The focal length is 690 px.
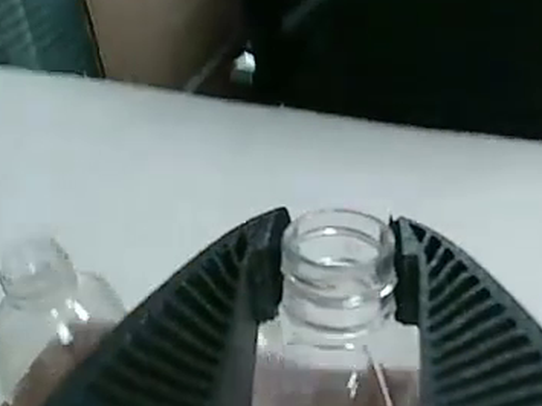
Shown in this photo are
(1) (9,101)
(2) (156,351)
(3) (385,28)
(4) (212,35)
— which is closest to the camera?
(2) (156,351)

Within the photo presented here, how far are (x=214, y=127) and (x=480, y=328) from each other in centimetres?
37.9

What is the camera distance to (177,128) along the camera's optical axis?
0.467 metres

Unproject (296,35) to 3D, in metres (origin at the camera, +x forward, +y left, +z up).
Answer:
(0.676, -0.025, 0.166)

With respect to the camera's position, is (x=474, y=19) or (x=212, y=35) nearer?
(x=474, y=19)

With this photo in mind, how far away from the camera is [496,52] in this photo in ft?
1.960

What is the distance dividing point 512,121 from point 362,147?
270 mm

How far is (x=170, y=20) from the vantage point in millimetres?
1467

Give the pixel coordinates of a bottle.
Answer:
[336, 281]

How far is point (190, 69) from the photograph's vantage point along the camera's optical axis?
1587mm

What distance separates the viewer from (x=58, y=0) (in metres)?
1.190

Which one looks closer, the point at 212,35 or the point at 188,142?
the point at 188,142

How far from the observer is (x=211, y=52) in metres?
1.654

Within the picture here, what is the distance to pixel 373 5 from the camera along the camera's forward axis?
0.610m

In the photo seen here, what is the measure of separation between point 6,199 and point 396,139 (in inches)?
9.34

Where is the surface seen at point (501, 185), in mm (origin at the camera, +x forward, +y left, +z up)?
(411, -142, 10)

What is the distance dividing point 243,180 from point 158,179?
0.050m

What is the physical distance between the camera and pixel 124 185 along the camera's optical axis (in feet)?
1.367
